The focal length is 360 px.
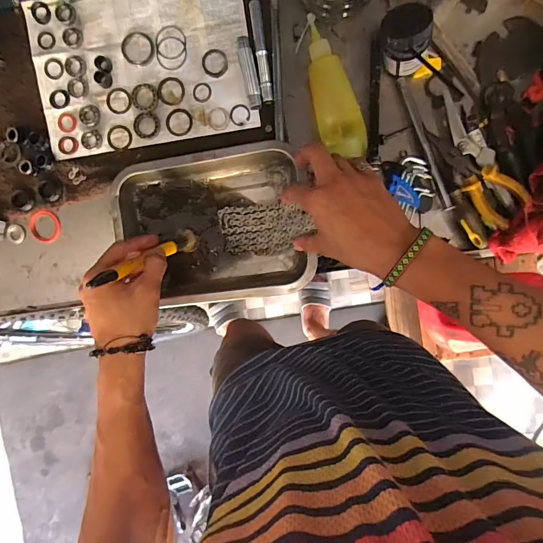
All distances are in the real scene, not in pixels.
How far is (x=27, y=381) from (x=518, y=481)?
1804mm

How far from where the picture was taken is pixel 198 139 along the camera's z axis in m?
0.497

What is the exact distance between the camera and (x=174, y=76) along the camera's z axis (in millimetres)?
492

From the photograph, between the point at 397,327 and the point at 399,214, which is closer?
the point at 399,214

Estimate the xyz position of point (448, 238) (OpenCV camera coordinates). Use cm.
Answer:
(23.5, -4.4, 48.3)

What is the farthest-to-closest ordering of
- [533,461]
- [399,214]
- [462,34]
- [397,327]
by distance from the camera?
[397,327]
[462,34]
[399,214]
[533,461]

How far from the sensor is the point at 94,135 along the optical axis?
506mm

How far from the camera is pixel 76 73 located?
0.496m

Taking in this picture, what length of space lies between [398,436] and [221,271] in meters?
0.299

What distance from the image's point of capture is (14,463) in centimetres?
159.0

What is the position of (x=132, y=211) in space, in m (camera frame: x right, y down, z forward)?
(-0.188, -0.081, 0.492)

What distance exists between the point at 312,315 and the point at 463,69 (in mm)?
961

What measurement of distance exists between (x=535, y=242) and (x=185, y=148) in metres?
0.446

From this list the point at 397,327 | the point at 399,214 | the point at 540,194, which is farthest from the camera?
the point at 397,327

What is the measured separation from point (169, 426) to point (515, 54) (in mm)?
1618

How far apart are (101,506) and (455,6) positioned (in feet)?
2.261

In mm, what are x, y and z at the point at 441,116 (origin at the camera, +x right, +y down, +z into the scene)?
(221, -201, 472)

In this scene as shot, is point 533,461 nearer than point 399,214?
Yes

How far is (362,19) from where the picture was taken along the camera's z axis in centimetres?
48.2

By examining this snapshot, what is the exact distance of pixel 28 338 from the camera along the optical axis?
49.90 inches

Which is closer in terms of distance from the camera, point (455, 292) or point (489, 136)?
point (455, 292)

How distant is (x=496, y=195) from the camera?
1.536 ft

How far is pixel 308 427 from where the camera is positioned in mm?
352
